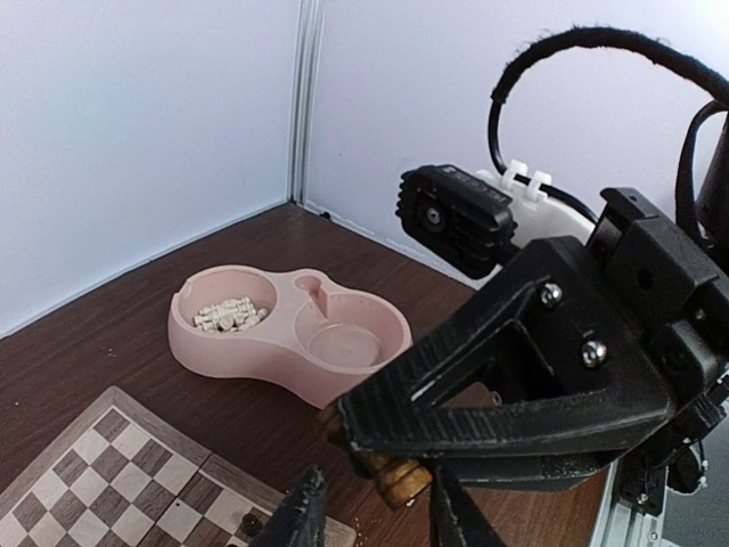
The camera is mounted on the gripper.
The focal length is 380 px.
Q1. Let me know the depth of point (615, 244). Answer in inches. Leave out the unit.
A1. 4.1

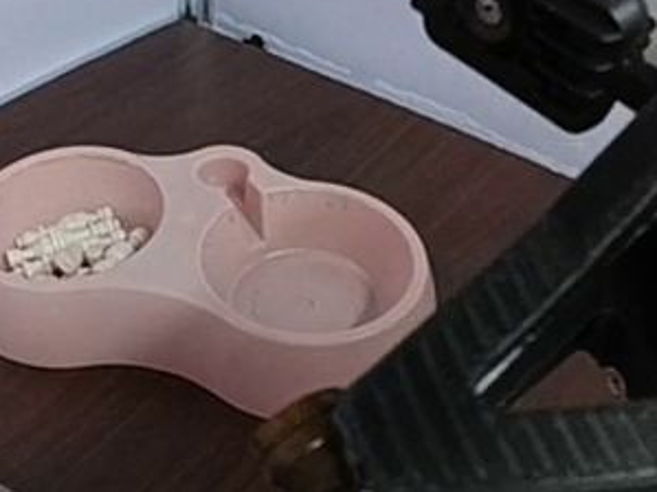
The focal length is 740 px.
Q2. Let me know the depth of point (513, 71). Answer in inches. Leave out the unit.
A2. 6.3

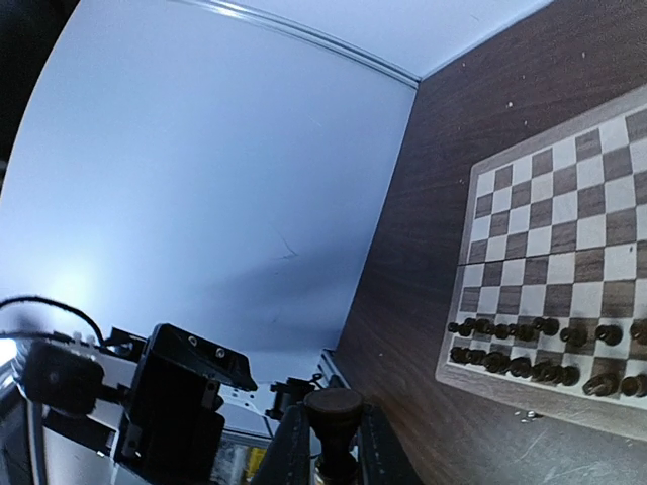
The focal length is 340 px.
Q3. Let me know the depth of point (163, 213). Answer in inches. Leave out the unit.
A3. 27.6

